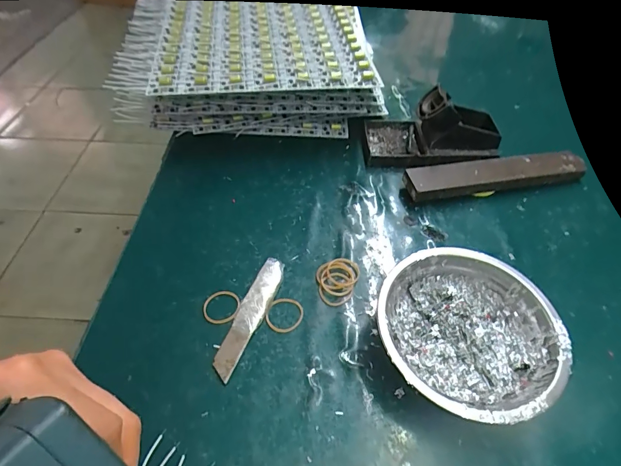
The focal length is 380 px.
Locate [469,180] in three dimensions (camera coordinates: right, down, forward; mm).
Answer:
(161, -53, 382)

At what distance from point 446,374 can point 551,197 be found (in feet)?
0.790

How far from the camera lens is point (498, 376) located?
0.268 meters

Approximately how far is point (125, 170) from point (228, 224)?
4.203ft

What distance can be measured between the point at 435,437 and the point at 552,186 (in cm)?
29.3

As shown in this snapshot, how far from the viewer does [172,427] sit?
0.254 m

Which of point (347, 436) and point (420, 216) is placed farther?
point (420, 216)

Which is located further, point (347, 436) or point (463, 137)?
point (463, 137)

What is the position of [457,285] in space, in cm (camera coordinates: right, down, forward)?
(12.3, 4.4, 31.5)

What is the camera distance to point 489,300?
30.7cm

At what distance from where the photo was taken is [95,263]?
51.23 inches

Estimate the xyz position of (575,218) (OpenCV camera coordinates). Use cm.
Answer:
(26.5, -1.5, 37.9)

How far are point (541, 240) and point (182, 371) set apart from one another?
0.339 metres

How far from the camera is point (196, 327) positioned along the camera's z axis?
305mm

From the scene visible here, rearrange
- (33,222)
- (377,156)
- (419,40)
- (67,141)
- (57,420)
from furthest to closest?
(67,141) > (33,222) > (419,40) > (377,156) > (57,420)

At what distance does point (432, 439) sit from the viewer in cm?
25.4

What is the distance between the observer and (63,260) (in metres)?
1.298

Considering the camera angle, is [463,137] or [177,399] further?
[463,137]

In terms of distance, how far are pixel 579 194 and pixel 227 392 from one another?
398 millimetres

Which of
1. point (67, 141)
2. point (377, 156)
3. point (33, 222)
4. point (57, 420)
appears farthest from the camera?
point (67, 141)

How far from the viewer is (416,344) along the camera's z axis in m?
0.287

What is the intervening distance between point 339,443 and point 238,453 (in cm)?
6.6

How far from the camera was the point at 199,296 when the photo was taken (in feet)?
1.061
